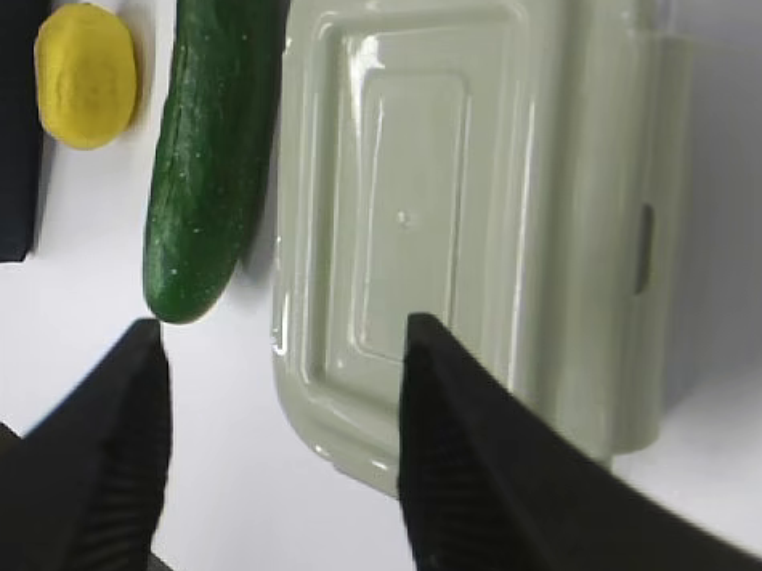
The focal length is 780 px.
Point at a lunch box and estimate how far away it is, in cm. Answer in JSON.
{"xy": [474, 170], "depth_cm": 17.2}
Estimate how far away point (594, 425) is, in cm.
16.0
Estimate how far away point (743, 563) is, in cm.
6.2
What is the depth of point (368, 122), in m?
0.195
